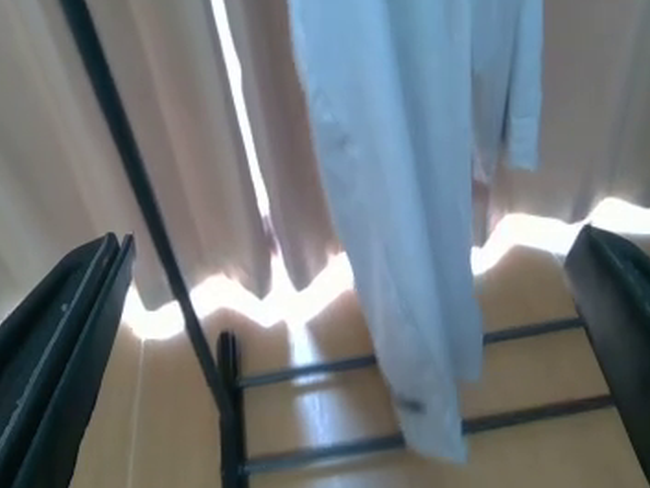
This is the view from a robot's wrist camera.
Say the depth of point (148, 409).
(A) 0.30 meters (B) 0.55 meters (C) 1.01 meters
(C) 1.01 meters
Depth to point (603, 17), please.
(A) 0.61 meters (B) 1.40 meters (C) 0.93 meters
(C) 0.93 meters
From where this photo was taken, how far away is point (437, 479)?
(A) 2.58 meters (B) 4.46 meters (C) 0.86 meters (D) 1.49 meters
(C) 0.86 meters
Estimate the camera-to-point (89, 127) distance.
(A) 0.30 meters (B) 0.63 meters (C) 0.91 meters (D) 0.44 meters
(C) 0.91 meters
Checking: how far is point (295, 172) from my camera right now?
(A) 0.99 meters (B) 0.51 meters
(A) 0.99 meters
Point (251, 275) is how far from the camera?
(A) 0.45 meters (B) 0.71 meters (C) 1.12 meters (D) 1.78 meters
(C) 1.12 meters
